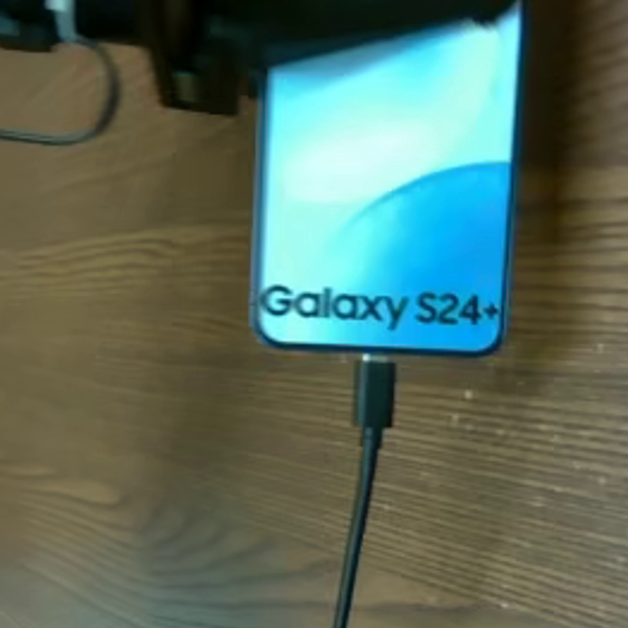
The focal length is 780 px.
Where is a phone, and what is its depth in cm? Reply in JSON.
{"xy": [388, 115], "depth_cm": 22.0}
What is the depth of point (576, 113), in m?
0.268
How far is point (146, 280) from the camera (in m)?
0.472
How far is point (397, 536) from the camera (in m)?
0.329
